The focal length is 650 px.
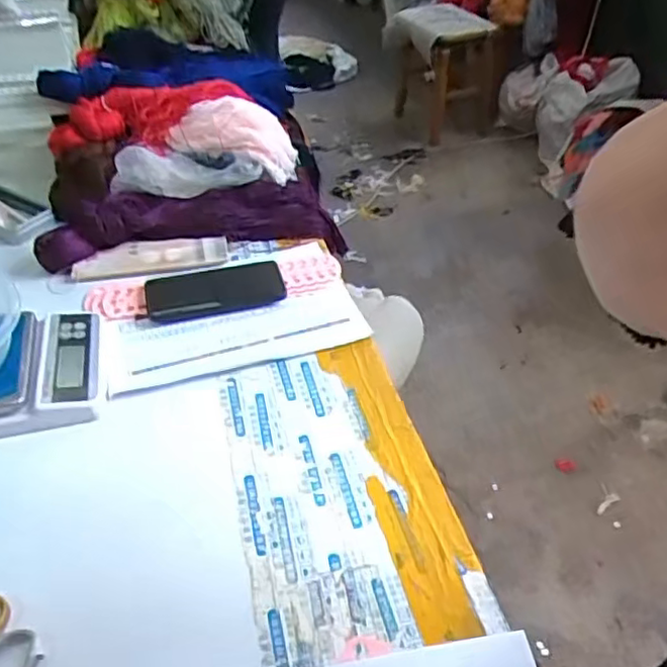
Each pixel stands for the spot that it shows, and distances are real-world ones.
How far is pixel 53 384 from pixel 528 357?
4.874ft

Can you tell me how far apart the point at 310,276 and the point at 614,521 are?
944 mm

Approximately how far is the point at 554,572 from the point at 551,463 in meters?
0.278

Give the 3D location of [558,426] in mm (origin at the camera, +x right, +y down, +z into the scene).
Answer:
(567, 236, 1628)

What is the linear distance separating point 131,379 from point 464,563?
40.7cm

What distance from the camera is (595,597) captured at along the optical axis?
127.3cm

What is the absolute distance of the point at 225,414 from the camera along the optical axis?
26.62 inches

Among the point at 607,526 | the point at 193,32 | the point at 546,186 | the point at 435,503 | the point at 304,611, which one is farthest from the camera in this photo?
the point at 546,186

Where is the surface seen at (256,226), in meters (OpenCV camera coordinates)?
(-0.114, -0.158, 0.955)

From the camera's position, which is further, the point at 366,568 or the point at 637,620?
the point at 637,620

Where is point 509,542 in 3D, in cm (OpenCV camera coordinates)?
(36.9, 43.6, 135.1)

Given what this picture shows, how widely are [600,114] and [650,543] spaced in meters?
1.837

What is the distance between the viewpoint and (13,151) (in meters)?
1.086

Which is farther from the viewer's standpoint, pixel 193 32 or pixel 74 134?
pixel 193 32

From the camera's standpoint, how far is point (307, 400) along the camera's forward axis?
689 millimetres

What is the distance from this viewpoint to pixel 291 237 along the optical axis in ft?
3.099

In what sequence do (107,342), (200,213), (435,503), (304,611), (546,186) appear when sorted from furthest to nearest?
(546,186) > (200,213) > (107,342) > (435,503) > (304,611)

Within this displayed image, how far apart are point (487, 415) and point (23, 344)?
121.9 centimetres

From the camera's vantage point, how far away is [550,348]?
1909 millimetres

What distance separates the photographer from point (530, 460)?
4.997 feet

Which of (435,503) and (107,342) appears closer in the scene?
(435,503)

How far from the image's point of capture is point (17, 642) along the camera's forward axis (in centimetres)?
48.5

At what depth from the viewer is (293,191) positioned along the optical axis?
3.327ft
